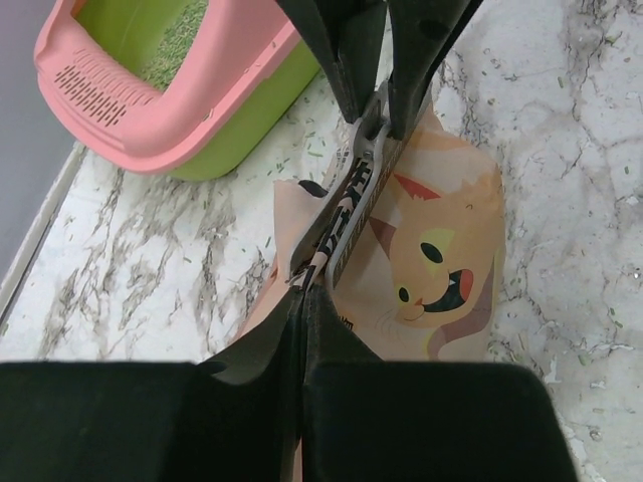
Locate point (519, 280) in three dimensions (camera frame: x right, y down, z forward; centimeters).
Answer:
(13.7, 2.4, 27.5)

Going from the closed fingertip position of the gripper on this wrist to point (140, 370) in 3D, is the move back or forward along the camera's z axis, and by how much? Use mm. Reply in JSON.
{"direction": "back", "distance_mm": 116}

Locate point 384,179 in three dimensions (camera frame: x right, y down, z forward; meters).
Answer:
(0.028, -0.032, 0.186)

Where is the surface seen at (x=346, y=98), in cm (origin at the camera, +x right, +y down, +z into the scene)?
(0.8, -5.8, 15.4)

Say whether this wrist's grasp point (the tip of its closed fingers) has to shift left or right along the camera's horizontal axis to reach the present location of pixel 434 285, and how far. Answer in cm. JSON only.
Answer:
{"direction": "right", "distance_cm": 5.9}

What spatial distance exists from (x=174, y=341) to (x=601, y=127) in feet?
1.276

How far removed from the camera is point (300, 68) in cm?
35.3

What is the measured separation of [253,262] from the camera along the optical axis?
0.353 metres

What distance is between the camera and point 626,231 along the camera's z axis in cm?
26.2

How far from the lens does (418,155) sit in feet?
0.647

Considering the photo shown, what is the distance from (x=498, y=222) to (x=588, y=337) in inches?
4.61

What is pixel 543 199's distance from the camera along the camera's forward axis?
0.285 metres

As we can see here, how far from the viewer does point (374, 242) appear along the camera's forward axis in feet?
0.592

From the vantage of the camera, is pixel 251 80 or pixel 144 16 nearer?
pixel 251 80

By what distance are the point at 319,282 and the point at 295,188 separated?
7.7cm

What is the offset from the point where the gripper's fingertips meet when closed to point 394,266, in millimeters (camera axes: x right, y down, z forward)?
(39, -9, 31)

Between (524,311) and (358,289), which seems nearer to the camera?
(358,289)

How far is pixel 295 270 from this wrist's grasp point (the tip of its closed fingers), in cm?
1.2

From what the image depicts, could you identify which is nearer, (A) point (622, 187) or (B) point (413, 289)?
(B) point (413, 289)

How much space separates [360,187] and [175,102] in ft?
0.658

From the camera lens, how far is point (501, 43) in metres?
0.332

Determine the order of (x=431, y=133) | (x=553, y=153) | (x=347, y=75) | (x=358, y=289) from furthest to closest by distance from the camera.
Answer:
(x=553, y=153) → (x=431, y=133) → (x=358, y=289) → (x=347, y=75)

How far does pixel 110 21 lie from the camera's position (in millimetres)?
441

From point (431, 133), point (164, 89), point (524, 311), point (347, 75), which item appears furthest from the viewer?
point (164, 89)

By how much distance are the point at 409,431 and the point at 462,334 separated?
0.584ft

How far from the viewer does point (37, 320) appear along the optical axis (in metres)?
0.425

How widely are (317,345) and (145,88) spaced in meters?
0.344
